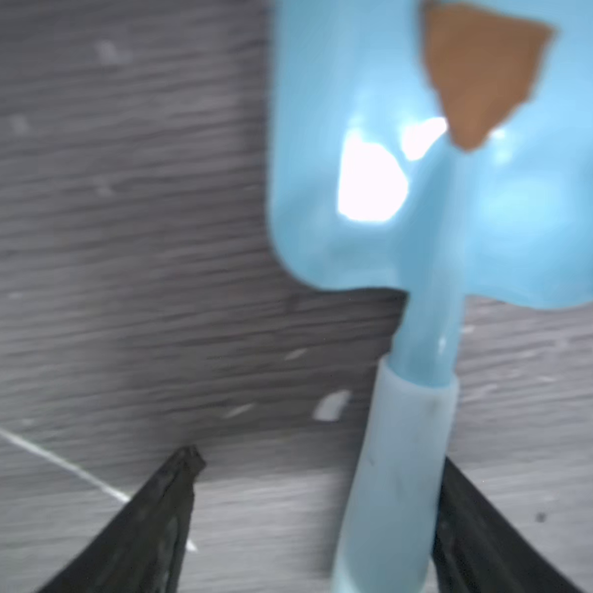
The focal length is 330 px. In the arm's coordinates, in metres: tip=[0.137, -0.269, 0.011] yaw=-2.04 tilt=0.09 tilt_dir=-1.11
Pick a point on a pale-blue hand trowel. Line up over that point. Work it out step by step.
Pale-blue hand trowel: at (533, 221)
Spot straight below the gripper: (300, 468)
Error right in the picture ~ 0.050 m
Error up in the picture ~ 0.068 m
Picture right, in the arm's axes = (cos(yaw), sin(yaw)) = (cos(-2.04), sin(-2.04)) = (-0.452, -0.892)
Picture up, in the arm's axes = (-sin(yaw), cos(yaw)) = (0.892, -0.452)
Move = error right * picture right + error up * picture up = 0.050 * (-0.452, -0.892) + 0.068 * (0.892, -0.452) = (0.038, -0.075) m
New position = tip + move = (0.137, -0.269) + (0.038, -0.075) = (0.175, -0.344) m
Length of the move = sqrt(0.038**2 + (-0.075)**2) = 0.084 m
Already lined up (within 0.02 m)? 0.084 >= 0.02, so no
